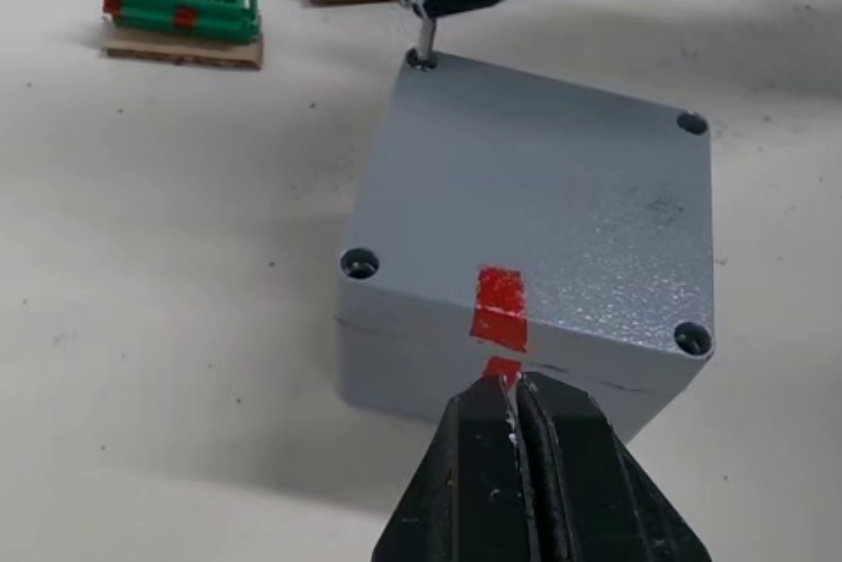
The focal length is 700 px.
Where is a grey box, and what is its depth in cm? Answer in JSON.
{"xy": [413, 369], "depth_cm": 15.3}
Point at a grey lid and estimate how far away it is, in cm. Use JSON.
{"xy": [561, 203], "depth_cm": 14.6}
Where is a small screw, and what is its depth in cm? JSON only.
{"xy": [425, 43], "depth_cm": 15.8}
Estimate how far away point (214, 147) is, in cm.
21.1
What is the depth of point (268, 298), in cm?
18.7
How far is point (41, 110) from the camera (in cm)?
21.0
